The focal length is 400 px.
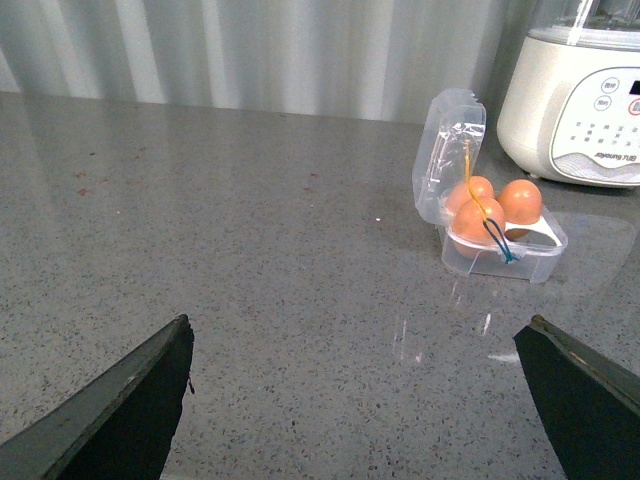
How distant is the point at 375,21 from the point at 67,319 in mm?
646

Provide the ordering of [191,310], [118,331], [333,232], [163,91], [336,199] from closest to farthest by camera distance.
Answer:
[118,331] < [191,310] < [333,232] < [336,199] < [163,91]

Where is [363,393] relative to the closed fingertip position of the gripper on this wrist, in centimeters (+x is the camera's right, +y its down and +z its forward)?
(1.8, 6.7, 13.7)

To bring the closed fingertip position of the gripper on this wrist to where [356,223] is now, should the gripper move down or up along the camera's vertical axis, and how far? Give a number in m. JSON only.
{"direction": "up", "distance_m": 0.045}

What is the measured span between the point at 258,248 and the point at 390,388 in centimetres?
17.9

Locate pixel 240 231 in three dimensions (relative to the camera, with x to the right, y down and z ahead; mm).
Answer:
(-77, -14, 389)

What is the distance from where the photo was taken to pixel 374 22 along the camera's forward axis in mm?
674

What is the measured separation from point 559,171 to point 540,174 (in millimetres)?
35

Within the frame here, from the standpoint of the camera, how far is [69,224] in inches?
15.14

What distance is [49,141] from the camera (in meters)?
0.576

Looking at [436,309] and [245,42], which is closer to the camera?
[436,309]

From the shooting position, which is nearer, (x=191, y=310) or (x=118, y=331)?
(x=118, y=331)

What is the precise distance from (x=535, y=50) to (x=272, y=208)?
0.387 m

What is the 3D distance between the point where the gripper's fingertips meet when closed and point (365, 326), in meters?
0.190

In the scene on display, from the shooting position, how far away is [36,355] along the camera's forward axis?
25.1cm

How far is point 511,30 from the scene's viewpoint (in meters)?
0.659

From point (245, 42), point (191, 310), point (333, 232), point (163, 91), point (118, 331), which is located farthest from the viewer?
point (163, 91)

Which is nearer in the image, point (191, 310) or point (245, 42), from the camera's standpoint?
point (191, 310)

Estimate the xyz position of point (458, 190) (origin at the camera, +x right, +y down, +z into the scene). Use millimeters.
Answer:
(115, -46, 330)

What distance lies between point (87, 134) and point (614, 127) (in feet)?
2.344

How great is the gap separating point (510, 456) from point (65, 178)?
520 millimetres

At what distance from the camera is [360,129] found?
2.310ft

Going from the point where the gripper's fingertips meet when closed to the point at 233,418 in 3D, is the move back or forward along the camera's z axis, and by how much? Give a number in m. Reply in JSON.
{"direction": "forward", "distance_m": 0.120}

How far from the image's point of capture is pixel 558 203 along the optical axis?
1.567ft

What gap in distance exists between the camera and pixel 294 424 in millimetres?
219

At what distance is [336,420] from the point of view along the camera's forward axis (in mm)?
223

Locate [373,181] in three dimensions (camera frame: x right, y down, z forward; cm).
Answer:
(6.9, -8.2, 50.6)
